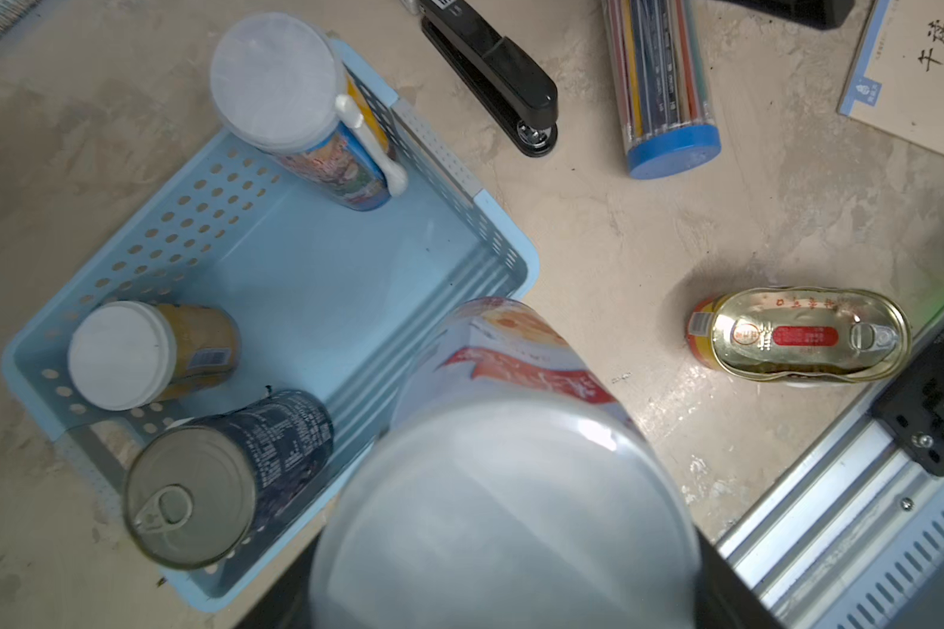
1. whats closer to the camera the gold oval tin or the blue basket
The blue basket sits closer.
2. how far the blue basket at pixel x=492, y=210 from the table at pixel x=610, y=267
I need it in cm. No need to be exact.
roughly 13 cm
3. width of the gold oval tin (cm)? No need to be exact.
Looks like 6 cm.
